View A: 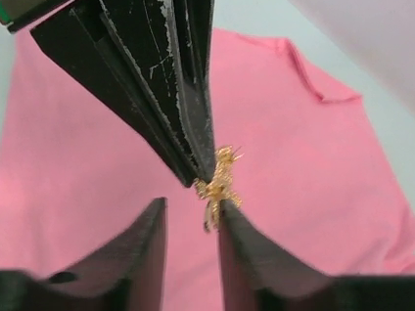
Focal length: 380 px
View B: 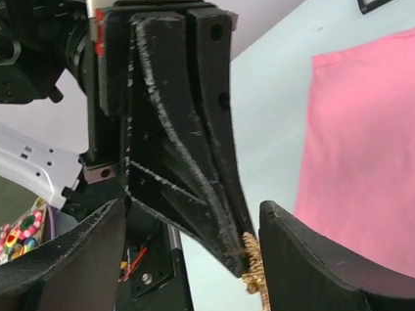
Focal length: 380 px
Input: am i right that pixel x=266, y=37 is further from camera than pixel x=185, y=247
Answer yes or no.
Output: Yes.
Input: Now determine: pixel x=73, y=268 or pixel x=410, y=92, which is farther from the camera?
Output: Pixel x=410, y=92.
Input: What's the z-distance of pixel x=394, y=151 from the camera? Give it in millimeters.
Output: 389 mm.
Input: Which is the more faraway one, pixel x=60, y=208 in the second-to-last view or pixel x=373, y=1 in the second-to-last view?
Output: Pixel x=373, y=1 in the second-to-last view.
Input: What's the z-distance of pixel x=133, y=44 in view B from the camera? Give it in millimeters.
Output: 165 mm.
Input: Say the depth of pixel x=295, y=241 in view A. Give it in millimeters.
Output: 382 mm.
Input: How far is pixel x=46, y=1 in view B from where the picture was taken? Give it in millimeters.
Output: 217 mm.
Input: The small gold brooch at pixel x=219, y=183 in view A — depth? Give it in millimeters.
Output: 165 mm.
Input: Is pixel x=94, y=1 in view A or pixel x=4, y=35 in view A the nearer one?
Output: Pixel x=94, y=1 in view A.
